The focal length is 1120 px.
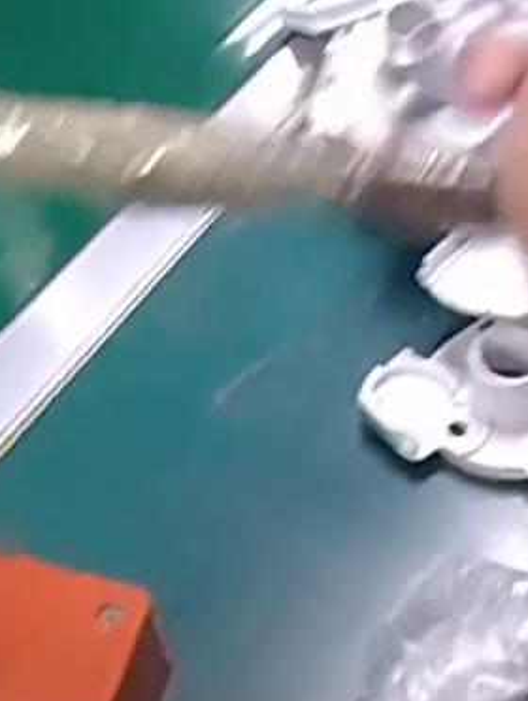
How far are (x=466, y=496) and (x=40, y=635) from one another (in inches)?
6.86

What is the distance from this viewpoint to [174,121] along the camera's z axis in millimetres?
219

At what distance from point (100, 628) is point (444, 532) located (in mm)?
153

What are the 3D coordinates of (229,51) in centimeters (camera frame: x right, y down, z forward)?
(-3.1, -26.5, 97.7)

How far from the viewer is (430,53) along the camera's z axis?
0.44 meters

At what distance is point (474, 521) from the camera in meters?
0.42

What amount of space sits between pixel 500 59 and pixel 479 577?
0.21m

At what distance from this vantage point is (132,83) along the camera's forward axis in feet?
3.42

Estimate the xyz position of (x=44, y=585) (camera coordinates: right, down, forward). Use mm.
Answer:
(-62, 66, 329)

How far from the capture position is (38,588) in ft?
1.08

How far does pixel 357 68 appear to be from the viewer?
19.57 inches

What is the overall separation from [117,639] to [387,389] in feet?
0.48

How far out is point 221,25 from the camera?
1.00 m

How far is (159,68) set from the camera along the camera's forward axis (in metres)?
1.04

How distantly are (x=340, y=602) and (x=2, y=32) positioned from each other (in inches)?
28.69

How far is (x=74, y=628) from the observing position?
0.32m

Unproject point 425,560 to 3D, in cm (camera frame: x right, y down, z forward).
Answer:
(6.0, 7.8, 42.5)

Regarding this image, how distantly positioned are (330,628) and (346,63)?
249 millimetres
